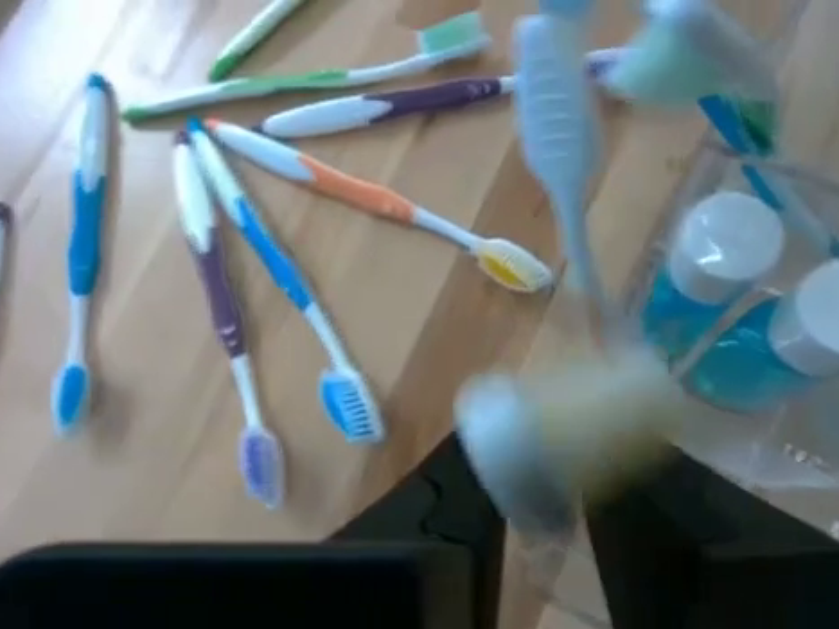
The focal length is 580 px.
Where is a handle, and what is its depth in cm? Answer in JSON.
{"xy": [439, 97], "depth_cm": 27.9}
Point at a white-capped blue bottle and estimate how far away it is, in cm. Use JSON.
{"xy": [726, 241], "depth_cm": 15.7}
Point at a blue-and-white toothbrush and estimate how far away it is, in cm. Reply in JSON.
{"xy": [83, 254], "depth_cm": 28.0}
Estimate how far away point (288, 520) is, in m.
0.239
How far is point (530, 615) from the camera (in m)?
0.221
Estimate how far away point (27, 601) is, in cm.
3.5
